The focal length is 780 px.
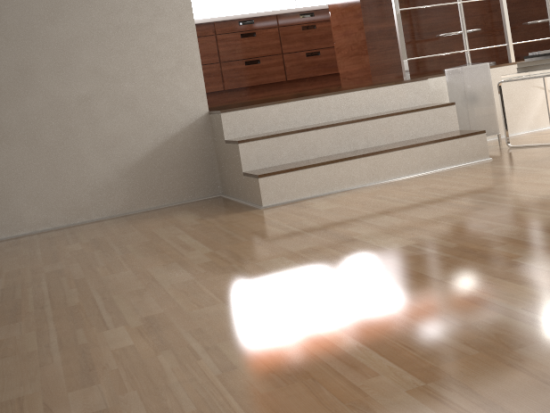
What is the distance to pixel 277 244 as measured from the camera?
2671mm

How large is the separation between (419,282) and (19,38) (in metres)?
2.69

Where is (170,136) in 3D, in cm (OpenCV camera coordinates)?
(-54, -37, 412)

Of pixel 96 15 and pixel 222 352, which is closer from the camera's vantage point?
pixel 222 352

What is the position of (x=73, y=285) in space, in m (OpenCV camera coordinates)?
(-0.63, 0.24, 2.59)

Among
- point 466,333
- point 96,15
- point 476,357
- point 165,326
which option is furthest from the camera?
point 96,15

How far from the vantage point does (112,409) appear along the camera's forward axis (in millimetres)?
1479

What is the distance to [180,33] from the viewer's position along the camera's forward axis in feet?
13.4

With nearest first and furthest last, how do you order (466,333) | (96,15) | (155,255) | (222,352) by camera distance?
(466,333), (222,352), (155,255), (96,15)

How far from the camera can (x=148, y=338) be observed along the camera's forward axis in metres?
1.87

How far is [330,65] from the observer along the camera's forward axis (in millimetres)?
7499

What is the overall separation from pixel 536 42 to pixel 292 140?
3.37 meters

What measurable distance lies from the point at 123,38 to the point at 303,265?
7.06ft

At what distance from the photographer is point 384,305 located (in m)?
1.79

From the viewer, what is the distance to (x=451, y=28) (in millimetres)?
5992

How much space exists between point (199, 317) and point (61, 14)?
8.01 feet

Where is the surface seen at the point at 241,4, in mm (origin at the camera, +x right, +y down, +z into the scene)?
(-345, -2009, 7639)

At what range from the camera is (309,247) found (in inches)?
100

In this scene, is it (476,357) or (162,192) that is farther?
(162,192)

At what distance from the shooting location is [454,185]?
325cm

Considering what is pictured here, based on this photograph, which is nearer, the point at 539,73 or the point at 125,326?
the point at 125,326

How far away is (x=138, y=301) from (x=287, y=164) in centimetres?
164

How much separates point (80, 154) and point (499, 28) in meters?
3.71
